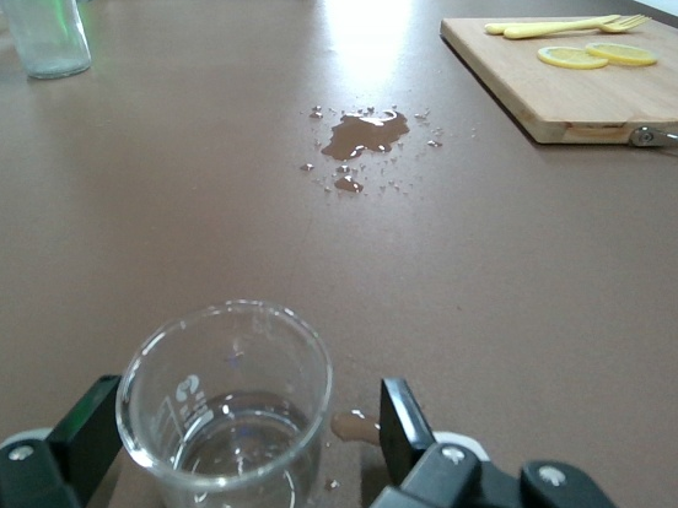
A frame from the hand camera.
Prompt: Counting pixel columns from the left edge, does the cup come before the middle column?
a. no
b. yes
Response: b

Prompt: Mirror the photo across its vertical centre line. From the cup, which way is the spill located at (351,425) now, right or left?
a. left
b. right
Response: a

